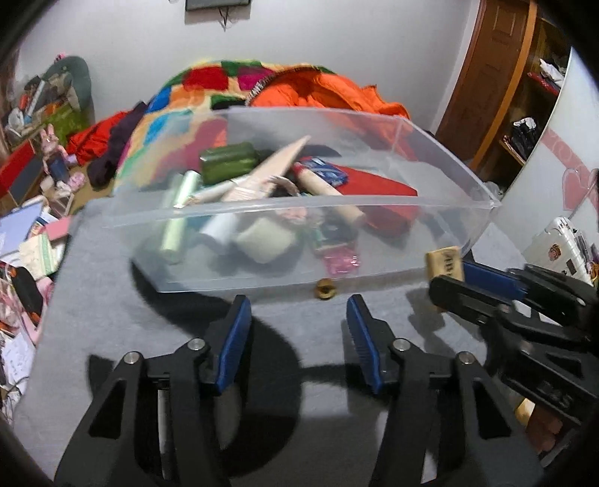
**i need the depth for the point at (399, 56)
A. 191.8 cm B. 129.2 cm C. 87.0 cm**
B

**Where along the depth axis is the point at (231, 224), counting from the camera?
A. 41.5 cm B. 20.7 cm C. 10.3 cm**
C

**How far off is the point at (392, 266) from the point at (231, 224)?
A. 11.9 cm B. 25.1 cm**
A

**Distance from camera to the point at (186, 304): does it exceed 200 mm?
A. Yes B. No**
B

